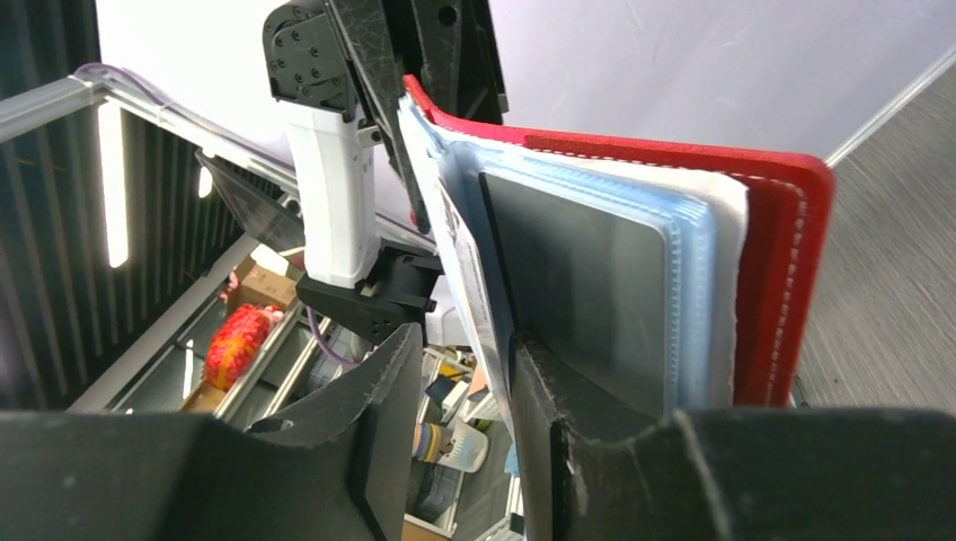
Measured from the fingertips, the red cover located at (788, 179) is 9.6 cm away.
